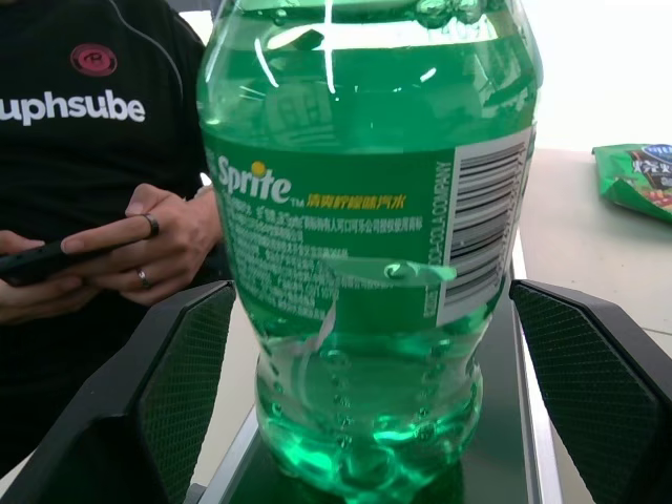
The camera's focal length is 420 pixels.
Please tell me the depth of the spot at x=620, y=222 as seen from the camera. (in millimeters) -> 373 mm
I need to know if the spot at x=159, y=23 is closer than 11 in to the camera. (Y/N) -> N
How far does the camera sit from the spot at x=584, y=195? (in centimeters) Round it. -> 43 cm
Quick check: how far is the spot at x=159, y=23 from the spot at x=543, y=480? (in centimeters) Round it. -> 69 cm
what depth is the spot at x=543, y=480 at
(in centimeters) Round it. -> 11 cm
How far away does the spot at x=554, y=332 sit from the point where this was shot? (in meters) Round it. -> 0.08 m
